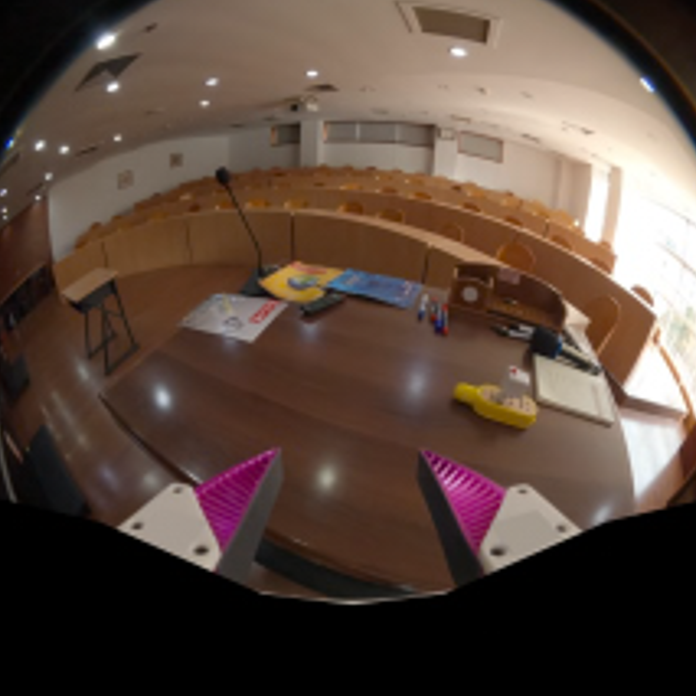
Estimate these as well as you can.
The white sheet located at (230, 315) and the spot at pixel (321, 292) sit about 29.4 cm from each other.
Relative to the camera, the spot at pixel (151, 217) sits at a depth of 358.0 cm.
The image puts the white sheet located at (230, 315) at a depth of 77.6 cm.
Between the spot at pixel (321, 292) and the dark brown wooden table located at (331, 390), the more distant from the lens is the spot at pixel (321, 292).
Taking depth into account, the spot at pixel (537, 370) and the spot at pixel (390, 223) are 226.2 cm apart.
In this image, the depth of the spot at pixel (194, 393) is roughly 52.9 cm.
